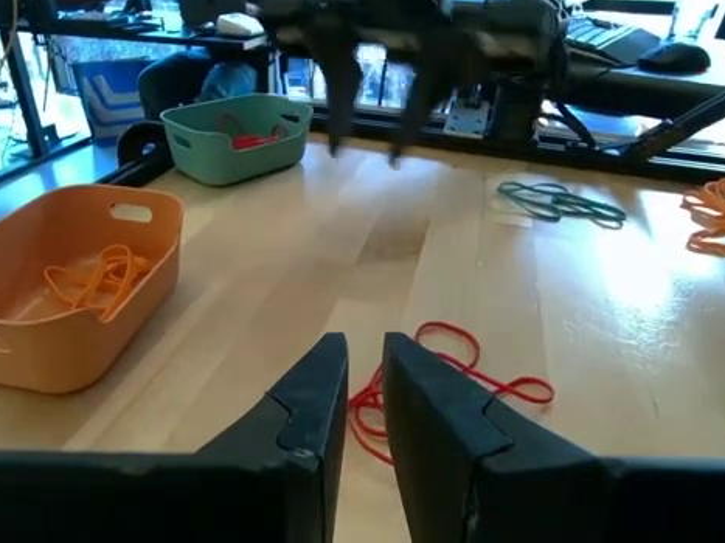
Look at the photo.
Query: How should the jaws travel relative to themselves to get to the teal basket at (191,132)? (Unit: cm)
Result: left: 13.4, up: 1.3, forward: 40.4
